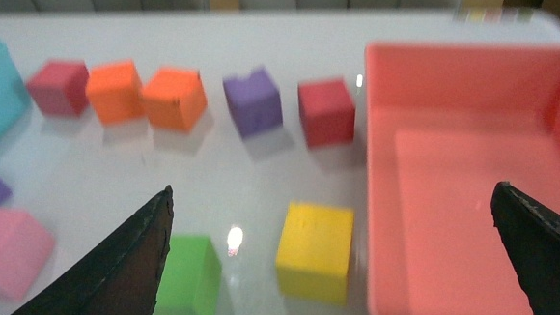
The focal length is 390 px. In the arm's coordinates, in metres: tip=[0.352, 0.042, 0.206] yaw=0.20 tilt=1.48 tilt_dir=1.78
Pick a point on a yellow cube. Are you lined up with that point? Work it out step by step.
Yellow cube: at (314, 252)
Where the gripper would land if lowered vertically: below the image
Gap right in the image ≈ 0.001 m
Gap up in the image ≈ 0.130 m
Image right, in the arm's axes = (cos(yaw), sin(yaw)) = (cos(0.20), sin(0.20)) = (0.980, 0.199)
Image up, in the arm's axes = (-sin(yaw), cos(yaw)) = (-0.199, 0.980)
Move = gap right × image right + gap up × image up = 0.001 × (0.980, 0.199) + 0.130 × (-0.199, 0.980) = (-0.025, 0.128) m
Goal = tip + move = (0.352, 0.042) + (-0.025, 0.128) = (0.327, 0.170) m
Distance to move = √((-0.025)² + 0.128²) = 0.130 m
Lined up (within 0.02 m)? 0.130 ≥ 0.02, so no
